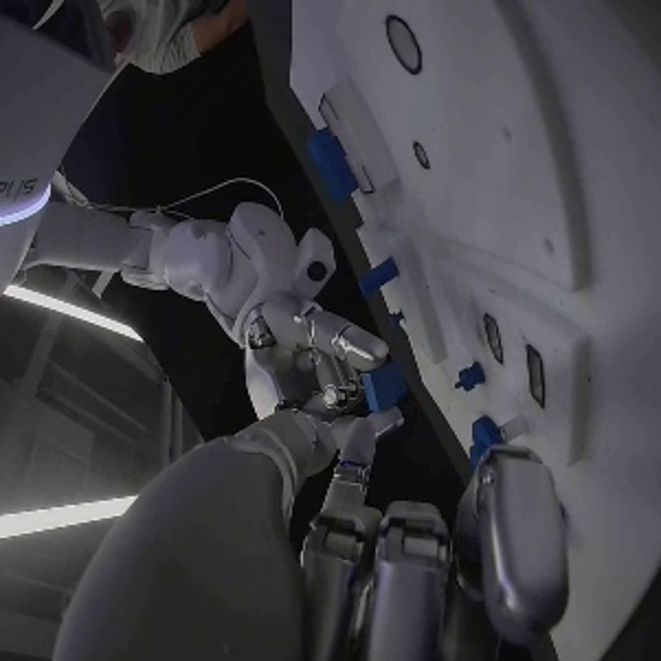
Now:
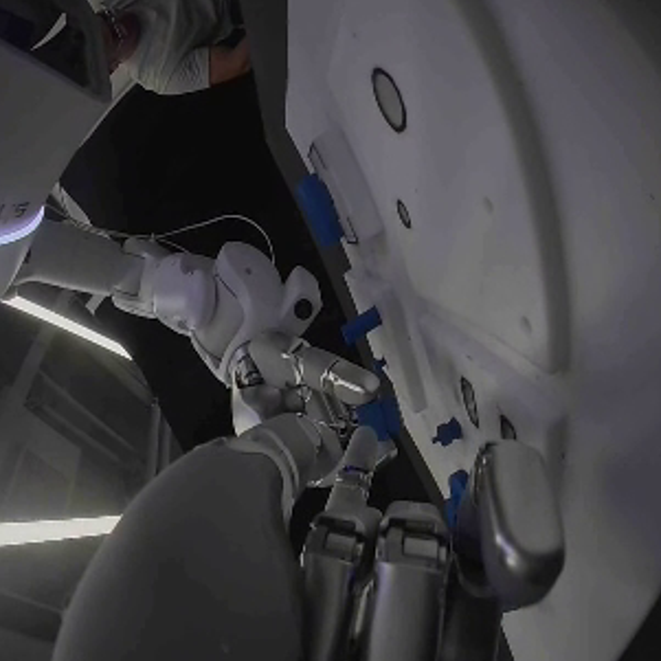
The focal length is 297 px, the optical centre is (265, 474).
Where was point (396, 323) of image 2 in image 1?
[413, 272]
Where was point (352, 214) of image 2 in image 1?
[367, 162]
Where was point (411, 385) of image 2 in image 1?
[430, 333]
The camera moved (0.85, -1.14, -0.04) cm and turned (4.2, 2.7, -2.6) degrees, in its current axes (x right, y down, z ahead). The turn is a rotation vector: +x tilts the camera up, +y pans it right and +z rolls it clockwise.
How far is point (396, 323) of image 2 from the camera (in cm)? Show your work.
Match in image 1: (413, 272)
Lens distortion: too large to triangulate
Depth by eye ≈ 20.4 cm
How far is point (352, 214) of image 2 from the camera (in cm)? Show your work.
Match in image 1: (367, 162)
Lens distortion: too large to triangulate
Depth by eye ≈ 15.4 cm
